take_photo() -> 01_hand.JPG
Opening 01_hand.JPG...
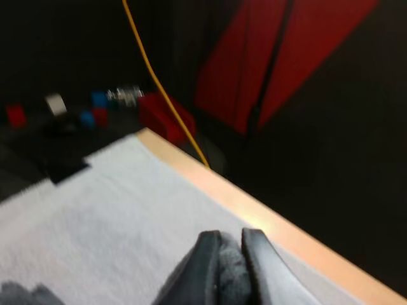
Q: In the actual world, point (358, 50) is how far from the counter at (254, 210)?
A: 0.470 metres
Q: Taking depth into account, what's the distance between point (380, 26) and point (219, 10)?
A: 0.539 metres
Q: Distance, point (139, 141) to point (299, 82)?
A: 0.502 metres
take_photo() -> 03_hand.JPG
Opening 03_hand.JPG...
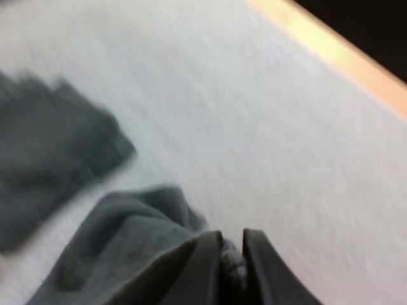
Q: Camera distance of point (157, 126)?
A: 0.419 metres
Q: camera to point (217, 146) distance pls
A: 0.423 metres
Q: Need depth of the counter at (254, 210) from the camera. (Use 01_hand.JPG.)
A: 0.672 metres
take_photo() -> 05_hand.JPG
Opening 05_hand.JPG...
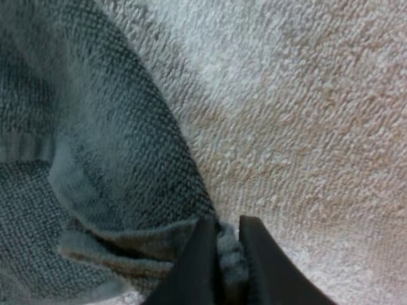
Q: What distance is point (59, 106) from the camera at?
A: 0.155 metres
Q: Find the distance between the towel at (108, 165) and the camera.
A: 0.151 metres
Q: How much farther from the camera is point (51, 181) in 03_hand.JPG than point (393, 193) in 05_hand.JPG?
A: 0.169 metres
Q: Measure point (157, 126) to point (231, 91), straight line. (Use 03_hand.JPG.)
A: 0.104 metres
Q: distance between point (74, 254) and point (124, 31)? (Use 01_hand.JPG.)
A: 0.824 metres
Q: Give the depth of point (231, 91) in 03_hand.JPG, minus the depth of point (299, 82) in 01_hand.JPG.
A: -0.568 metres
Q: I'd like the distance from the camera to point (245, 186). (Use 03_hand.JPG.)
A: 0.408 metres
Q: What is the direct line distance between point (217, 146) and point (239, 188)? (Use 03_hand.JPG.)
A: 0.053 metres
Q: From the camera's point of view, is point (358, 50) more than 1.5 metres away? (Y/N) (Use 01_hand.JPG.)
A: N
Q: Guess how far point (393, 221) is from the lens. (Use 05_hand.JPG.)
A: 0.181 metres
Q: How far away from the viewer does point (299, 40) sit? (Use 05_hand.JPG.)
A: 0.165 metres
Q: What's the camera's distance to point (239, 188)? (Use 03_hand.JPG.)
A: 0.404 metres
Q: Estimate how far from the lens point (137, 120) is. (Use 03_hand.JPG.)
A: 0.418 metres
